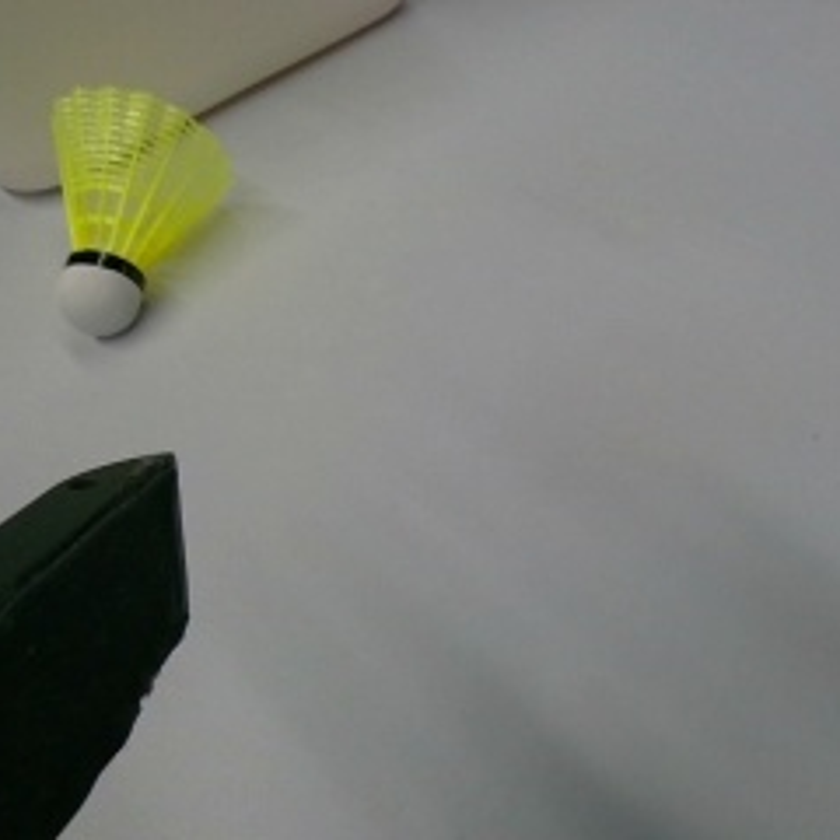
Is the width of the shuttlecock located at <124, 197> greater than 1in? yes
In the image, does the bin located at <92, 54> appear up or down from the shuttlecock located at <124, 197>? up
